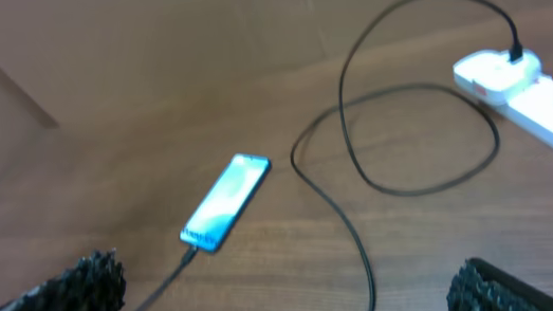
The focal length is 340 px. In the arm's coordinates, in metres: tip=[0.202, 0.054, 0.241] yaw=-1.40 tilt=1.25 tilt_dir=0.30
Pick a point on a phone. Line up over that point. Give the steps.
Phone: pixel (207, 227)
Spot straight below the gripper: below the image
Error right in the image ≈ -0.224 m
Error up in the image ≈ 0.215 m
Image right, in the arm's axes = (cos(yaw), sin(yaw)) = (cos(-1.40), sin(-1.40)) = (0.170, -0.985)
Image up, in the arm's axes = (-sin(yaw), cos(yaw)) = (0.985, 0.170)
Move = error right × image right + error up × image up = -0.224 × (0.170, -0.985) + 0.215 × (0.985, 0.170) = (0.174, 0.257) m
Goal = tip + move = (0.202, 0.054) + (0.174, 0.257) = (0.376, 0.311) m
Length of the move = √(0.174² + 0.257²) = 0.310 m
Lined up already (within 0.02 m)? 0.310 ≥ 0.02, so no
